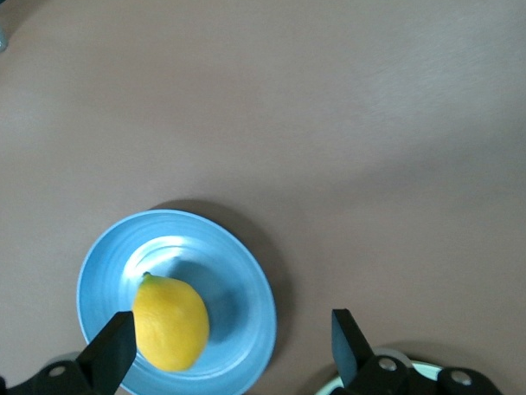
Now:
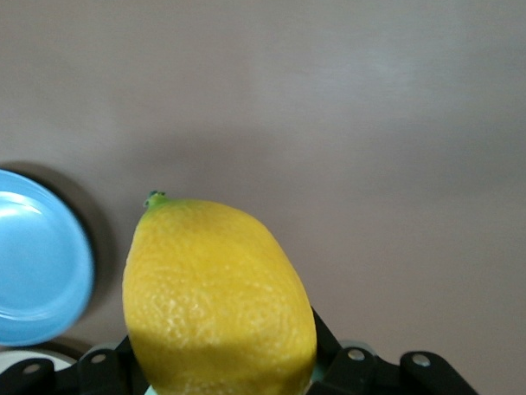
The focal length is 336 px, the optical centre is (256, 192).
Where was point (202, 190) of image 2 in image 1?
[376, 177]
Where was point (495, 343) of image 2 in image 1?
out of view
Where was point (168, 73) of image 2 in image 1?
[315, 49]
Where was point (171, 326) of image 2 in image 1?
moved
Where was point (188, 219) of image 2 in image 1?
moved
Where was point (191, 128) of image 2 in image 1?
[352, 106]
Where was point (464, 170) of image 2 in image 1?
out of view
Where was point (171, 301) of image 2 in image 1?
moved
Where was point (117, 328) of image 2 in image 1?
[296, 367]
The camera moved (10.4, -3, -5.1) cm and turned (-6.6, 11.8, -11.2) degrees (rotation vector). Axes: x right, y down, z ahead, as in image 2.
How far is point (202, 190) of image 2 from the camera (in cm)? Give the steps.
Same point in image 1: (376, 177)
Lens distortion: small
Corrected for the turn = (376, 177) rotated by (6.6, -11.8, 11.2) degrees = (308, 156)
Parallax in x = 308 - 202 = 106 px
Pixels from centre = 308 - 256 = 52 px
Depth = (focal length · move right - pixels from centre · move ahead) / parallax = (336 · 10.4 - 52 · (-5.1)) / 106 = (3494.4 - (-265.2)) / 106 = 3759.6 / 106 = 35.5 cm
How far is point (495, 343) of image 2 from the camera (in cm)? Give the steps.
Same point in image 1: out of view, so can't triangulate
Estimated depth ≈ 38.6 cm
